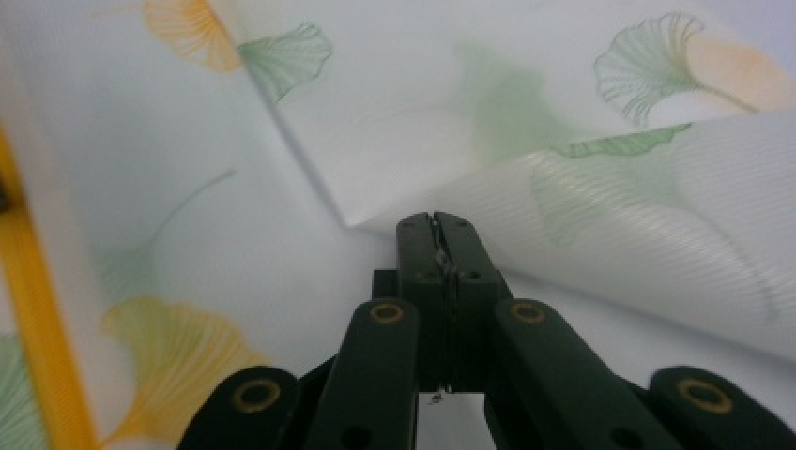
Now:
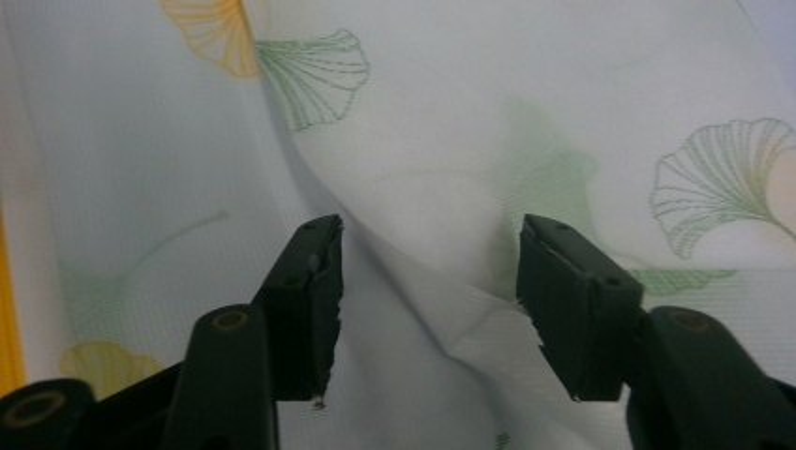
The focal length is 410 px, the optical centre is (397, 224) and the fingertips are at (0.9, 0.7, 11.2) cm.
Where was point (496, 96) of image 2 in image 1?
[444, 44]
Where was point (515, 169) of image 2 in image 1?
[475, 94]
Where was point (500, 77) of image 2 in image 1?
[443, 30]
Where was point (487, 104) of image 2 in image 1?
[438, 51]
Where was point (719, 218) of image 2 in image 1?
[660, 93]
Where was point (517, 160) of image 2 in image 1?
[474, 87]
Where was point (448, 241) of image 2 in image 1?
[432, 160]
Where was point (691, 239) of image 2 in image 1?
[643, 111]
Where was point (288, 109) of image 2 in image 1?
[269, 86]
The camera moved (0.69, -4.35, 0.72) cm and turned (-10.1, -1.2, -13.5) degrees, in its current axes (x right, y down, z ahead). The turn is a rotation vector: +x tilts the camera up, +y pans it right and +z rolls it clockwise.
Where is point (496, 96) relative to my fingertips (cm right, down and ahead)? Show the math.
Same point in image 1: (444, 44)
Lens distortion: small
Without the rotation = (444, 44) rotated by (10.1, 1.2, 13.5) degrees = (512, -31)
Shift in y = -31 - 96 = -127 px
Pixels from centre = -31 - 224 = -255 px
Depth = (focal length * move down - pixels from centre * move ahead) / shift = (410 * (-4.35) - (-255) * 0.72) / (-127) = (-1783.5 - (-183.6)) / (-127) = -1599.9 / (-127) = 12.6 cm
Right of the camera = (x - centre x) * depth / focal length = (496 - 397) * 12.6 / 410 = 3.0 cm
Down from the camera = (y - centre y) * depth / focal length = (96 - 224) * 12.6 / 410 = -3.9 cm
From the fingertips = (right, down, depth) - fingertips = (3.0, -3.9, 12.6) - (0.9, 0.7, 11.2) = (2.1, -4.6, 1.4) cm
Between the fingers? no
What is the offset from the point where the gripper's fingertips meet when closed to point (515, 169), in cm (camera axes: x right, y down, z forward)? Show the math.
Same point in image 1: (475, 94)
Lens distortion: small
Without the rotation = (475, 94) rotated by (10.1, 1.2, 13.5) degrees = (529, 34)
Shift in y = 34 - 169 = -135 px
Pixels from centre = 34 - 224 = -190 px
Depth = (focal length * move down - pixels from centre * move ahead) / shift = (410 * (-4.35) - (-190) * 0.72) / (-135) = (-1783.5 - (-136.8)) / (-135) = -1646.7 / (-135) = 12.2 cm
Right of the camera = (x - centre x) * depth / focal length = (515 - 397) * 12.2 / 410 = 3.5 cm
Down from the camera = (y - centre y) * depth / focal length = (169 - 224) * 12.2 / 410 = -1.6 cm
From the fingertips = (right, down, depth) - fingertips = (3.5, -1.6, 12.2) - (0.9, 0.7, 11.2) = (2.6, -2.3, 1.0) cm
Between the fingers? no
